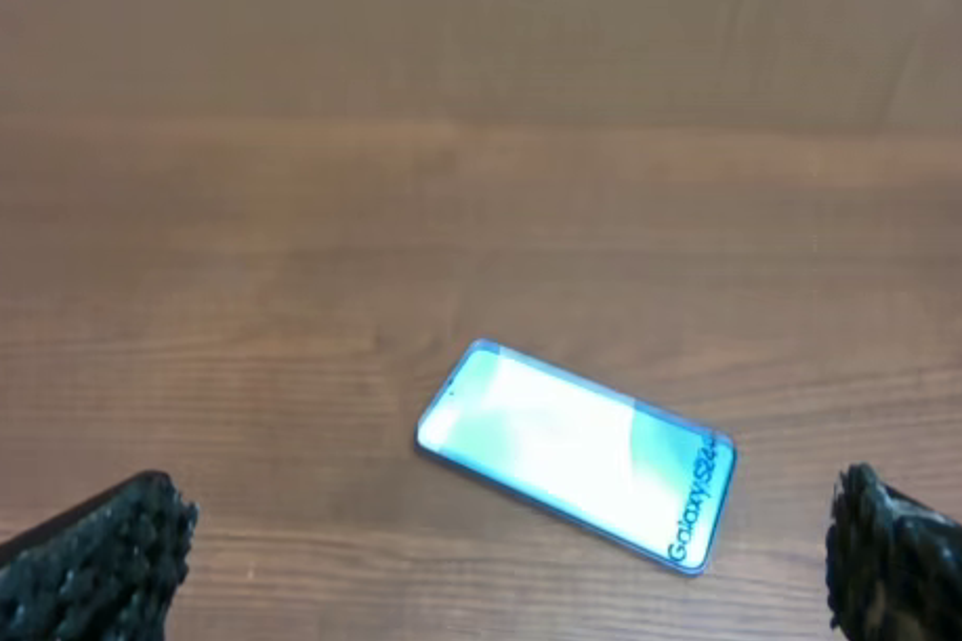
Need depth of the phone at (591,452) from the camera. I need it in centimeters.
About 35.1 centimeters
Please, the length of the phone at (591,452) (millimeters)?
About 156 millimeters
